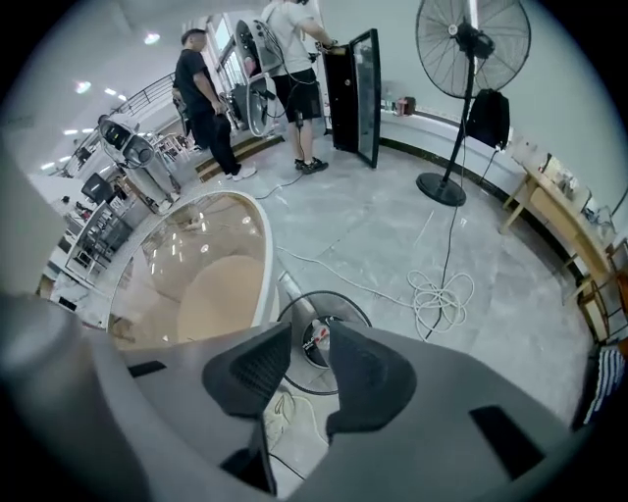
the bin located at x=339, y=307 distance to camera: 57.5 cm.
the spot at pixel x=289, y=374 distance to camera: 45.6 cm.
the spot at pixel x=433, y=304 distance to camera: 49.1 cm.
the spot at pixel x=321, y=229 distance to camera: 83.1 cm.
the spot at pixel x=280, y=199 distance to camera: 108.7 cm.
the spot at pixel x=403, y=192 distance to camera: 90.1 cm.
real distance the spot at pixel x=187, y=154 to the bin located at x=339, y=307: 327.6 cm.
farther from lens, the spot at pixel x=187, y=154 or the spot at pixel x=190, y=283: The spot at pixel x=187, y=154.
